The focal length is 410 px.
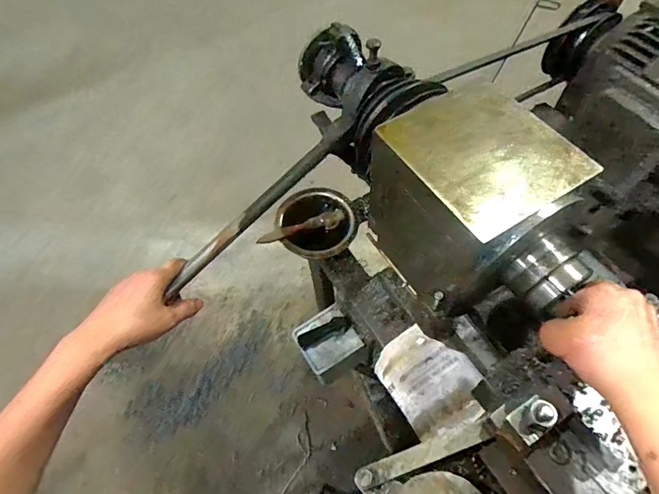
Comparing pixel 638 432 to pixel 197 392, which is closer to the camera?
pixel 638 432

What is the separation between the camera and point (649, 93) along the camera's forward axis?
0.484 metres

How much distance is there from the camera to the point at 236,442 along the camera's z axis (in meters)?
1.233

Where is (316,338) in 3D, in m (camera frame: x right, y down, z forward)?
(-0.020, 0.147, 0.660)

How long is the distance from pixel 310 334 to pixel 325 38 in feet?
1.444

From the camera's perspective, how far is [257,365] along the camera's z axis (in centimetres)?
134.2

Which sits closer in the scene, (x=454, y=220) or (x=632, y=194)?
(x=454, y=220)

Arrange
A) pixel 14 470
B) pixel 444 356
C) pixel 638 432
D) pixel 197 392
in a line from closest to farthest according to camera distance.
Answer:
1. pixel 638 432
2. pixel 14 470
3. pixel 444 356
4. pixel 197 392

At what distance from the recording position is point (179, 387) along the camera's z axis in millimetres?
1317

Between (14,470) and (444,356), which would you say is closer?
(14,470)

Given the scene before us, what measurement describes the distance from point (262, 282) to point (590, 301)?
1.263 meters

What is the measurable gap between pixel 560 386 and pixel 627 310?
0.110 meters

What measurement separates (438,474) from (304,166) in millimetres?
368

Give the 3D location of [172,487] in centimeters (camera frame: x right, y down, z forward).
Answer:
(-43.9, 67.4, 116.3)

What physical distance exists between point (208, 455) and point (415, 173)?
3.785 feet

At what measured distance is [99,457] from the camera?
3.868 feet

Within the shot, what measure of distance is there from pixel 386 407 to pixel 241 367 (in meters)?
0.567

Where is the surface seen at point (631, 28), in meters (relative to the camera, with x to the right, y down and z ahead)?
(0.417, -0.303, 0.551)

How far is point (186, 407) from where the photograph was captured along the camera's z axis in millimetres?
1279

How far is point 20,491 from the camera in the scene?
35.2cm

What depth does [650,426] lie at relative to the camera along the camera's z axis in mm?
265

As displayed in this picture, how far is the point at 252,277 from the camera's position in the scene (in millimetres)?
1505

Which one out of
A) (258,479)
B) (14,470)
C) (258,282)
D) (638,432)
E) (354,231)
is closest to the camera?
(638,432)
